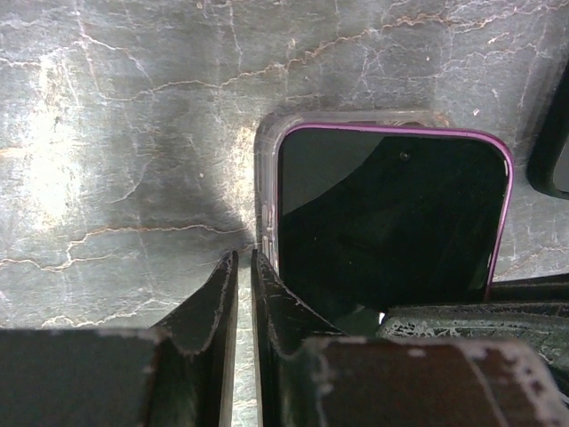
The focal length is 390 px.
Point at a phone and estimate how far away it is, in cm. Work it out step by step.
Position in the image: (394, 193)
Edge pixels: (272, 219), (501, 233)
Size in pixels = √((501 − 272)² + (233 − 219)²) = 229 px
Physical size ≈ 7.8 cm
Distance = focal length × physical size / size in pixels = 390 × 7.8 / 229 = 13.3 cm
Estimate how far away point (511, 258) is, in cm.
19.3
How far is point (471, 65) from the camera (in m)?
0.151
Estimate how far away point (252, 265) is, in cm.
14.9
